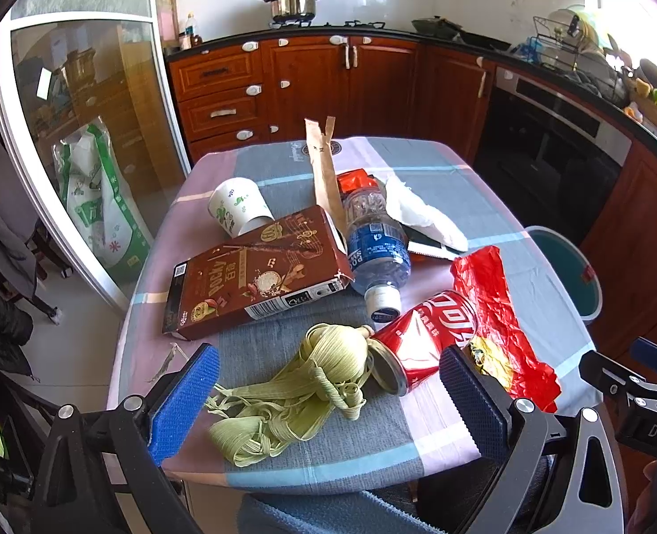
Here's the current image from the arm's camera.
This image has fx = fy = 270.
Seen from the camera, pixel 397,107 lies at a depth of 1260 millimetres.
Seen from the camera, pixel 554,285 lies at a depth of 288 millimetres.
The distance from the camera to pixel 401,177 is 453 millimetres.
